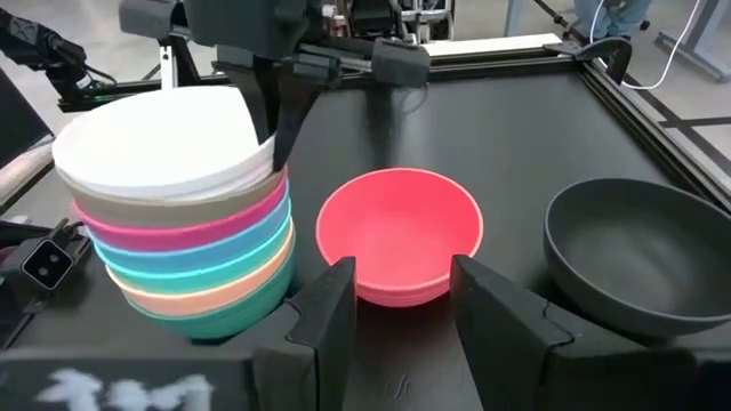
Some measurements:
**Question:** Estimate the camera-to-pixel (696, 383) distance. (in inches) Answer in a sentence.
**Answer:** Looking through the camera, pixel (696, 383) is about 1.4 in away.

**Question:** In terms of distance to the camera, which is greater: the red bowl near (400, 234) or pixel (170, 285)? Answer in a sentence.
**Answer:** Seen from the camera, of the red bowl near (400, 234) and pixel (170, 285) the further one is the red bowl near (400, 234).

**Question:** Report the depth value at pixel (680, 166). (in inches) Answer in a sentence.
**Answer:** The estimated depth of pixel (680, 166) from the camera is 17.3 in.

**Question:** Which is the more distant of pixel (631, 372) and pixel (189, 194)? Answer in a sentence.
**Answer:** Of pixel (631, 372) and pixel (189, 194), the one sitting further away is pixel (189, 194).

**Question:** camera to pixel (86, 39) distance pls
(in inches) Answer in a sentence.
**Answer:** Pixel (86, 39) is at a depth of 140.6 in.

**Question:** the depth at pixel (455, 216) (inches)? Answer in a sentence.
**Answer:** Pixel (455, 216) has a depth from the camera of 14.0 in.

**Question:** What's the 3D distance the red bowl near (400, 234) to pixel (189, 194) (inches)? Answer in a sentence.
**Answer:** The red bowl near (400, 234) and pixel (189, 194) sit about 8.7 in from each other.

